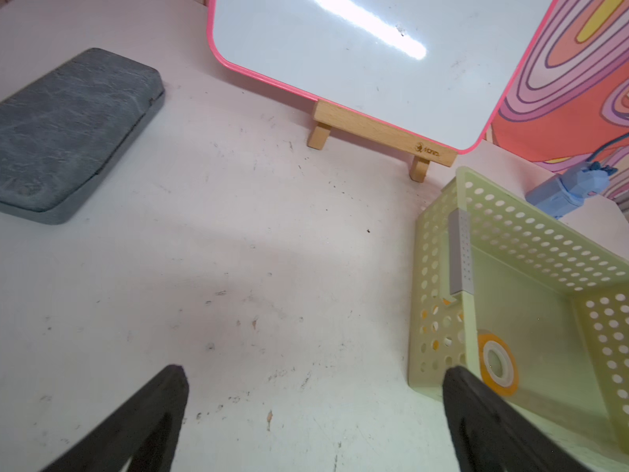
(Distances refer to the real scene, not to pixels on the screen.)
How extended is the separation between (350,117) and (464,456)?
0.913 ft

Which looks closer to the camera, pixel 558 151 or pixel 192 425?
pixel 192 425

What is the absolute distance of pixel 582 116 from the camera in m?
0.520

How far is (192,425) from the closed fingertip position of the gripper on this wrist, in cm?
12.7

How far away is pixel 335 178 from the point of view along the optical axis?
32.1cm

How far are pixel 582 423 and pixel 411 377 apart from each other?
0.722 ft

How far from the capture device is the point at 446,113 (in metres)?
0.326

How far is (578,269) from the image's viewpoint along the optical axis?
0.333 metres

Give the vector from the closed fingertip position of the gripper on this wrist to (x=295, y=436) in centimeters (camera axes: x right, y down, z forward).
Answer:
(-1.4, 8.3, 9.2)

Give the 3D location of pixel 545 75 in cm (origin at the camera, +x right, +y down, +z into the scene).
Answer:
(42.0, -27.3, 47.0)

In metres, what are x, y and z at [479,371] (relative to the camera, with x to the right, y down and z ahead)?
(0.109, 0.084, 0.174)

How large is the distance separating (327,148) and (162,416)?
1.012 feet

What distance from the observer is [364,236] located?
11.61 inches

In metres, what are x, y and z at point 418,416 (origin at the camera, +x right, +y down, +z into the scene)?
(0.089, 0.144, 0.225)

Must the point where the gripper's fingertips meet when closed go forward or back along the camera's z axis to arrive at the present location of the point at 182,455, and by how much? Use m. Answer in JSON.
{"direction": "forward", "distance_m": 0.067}

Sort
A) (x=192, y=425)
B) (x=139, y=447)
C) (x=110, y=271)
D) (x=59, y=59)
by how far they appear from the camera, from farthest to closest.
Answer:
(x=59, y=59) → (x=110, y=271) → (x=192, y=425) → (x=139, y=447)

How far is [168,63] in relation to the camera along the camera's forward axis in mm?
308

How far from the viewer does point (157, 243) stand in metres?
0.214

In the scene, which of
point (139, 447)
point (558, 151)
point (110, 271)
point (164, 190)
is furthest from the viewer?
point (558, 151)

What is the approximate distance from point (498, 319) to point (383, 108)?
0.270 m

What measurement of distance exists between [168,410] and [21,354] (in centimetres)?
14.6

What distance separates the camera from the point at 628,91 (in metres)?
0.479

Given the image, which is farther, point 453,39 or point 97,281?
point 453,39

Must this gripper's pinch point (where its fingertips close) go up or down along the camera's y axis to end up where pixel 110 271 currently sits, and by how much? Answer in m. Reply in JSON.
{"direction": "up", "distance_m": 0.025}

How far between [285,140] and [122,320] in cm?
23.4

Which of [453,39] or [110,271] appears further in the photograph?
[453,39]

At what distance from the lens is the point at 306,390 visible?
0.669 ft
